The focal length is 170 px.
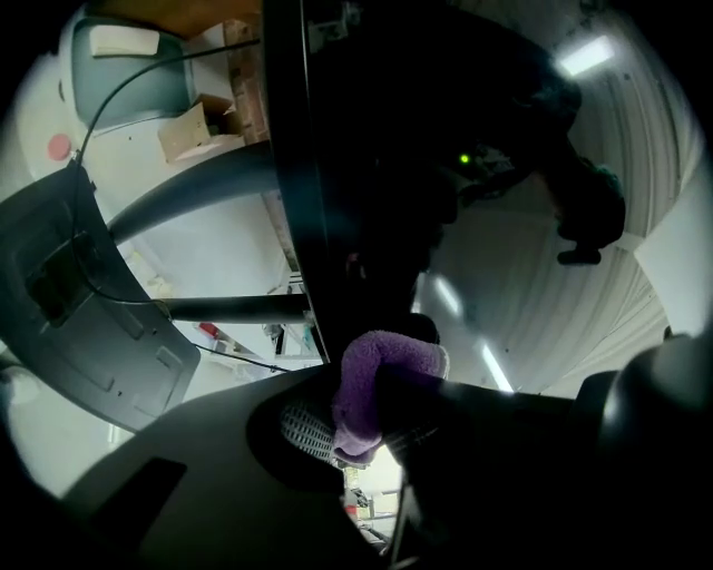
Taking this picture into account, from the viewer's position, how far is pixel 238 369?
3.224ft

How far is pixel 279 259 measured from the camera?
3.261 ft

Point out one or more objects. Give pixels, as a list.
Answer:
- TV screen (373,167)

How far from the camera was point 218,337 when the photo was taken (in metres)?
0.806

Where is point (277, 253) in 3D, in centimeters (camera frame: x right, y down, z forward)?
(-48.5, -19.0, 98.5)

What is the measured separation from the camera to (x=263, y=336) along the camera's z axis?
0.729 metres

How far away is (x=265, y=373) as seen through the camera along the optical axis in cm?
94.2

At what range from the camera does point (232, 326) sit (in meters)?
0.537

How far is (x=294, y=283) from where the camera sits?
49.57 inches

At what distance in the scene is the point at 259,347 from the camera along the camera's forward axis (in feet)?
2.272
